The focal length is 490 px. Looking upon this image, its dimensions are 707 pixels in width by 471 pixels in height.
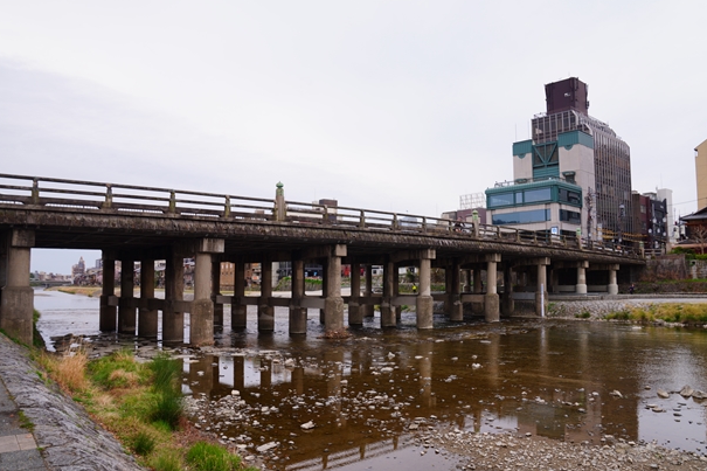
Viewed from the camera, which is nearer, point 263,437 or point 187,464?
point 187,464

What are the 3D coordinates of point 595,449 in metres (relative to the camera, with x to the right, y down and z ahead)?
(4.60, 4.07, 9.27)

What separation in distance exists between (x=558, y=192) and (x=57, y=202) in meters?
65.1

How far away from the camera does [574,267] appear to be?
170ft

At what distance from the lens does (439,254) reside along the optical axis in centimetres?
4032

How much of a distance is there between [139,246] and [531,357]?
22.7 m

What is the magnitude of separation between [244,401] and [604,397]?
994cm

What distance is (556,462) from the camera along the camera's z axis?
28.2 feet

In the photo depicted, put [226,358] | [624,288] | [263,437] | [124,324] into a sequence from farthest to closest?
[624,288] → [124,324] → [226,358] → [263,437]

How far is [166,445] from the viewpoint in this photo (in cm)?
851

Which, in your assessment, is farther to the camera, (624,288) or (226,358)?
(624,288)

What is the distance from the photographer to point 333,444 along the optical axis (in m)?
9.78

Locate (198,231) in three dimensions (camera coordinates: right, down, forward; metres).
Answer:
(-7.08, -0.15, 22.65)

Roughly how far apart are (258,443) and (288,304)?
72.0ft

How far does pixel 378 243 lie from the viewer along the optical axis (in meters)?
30.1

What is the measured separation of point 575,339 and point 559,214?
45473mm

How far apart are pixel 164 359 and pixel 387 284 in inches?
962

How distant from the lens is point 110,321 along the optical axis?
34.8 metres

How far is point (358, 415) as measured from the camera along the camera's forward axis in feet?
39.0

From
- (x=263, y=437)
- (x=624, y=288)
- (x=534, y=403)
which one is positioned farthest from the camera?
(x=624, y=288)

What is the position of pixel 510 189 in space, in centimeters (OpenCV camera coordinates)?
(2376, -688, 7458)

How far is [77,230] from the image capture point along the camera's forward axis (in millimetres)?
20874
